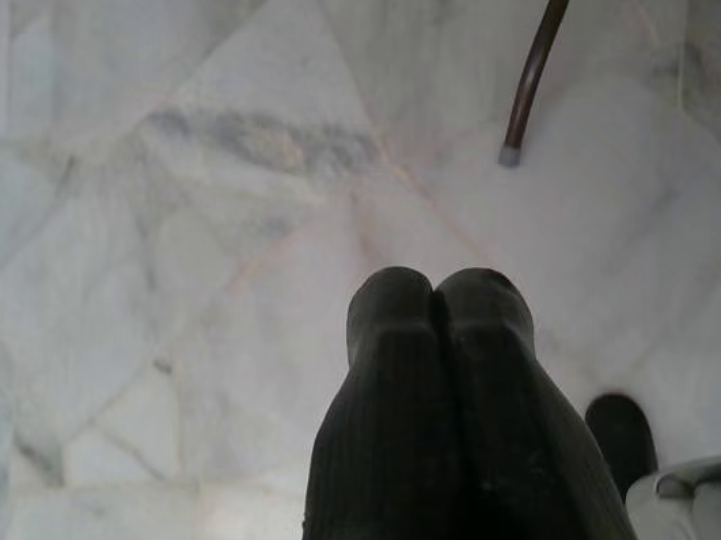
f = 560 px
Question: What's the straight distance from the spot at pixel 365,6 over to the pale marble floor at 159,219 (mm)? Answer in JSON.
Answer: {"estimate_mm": 422}

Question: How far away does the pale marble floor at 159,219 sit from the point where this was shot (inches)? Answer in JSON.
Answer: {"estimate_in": 32.7}

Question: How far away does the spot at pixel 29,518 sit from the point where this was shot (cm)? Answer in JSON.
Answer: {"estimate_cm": 81.6}

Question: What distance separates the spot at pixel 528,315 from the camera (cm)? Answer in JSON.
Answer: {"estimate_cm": 8.9}

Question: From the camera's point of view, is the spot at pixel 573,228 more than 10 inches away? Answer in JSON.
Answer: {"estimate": true}

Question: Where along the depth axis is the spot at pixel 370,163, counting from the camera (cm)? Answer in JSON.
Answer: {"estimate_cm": 73.2}

